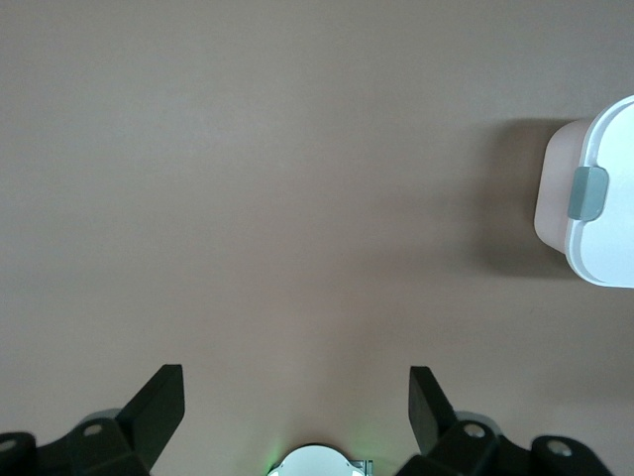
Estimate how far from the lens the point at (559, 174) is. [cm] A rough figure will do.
It's about 53 centimeters away.

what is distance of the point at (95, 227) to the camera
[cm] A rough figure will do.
The depth is 64 centimeters.

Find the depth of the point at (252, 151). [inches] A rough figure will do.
Depth: 24 inches.

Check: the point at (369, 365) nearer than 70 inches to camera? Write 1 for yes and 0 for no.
1

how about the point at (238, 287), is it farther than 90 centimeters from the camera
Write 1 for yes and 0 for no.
0

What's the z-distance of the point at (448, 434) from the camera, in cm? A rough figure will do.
Roughly 10 centimeters from the viewpoint.

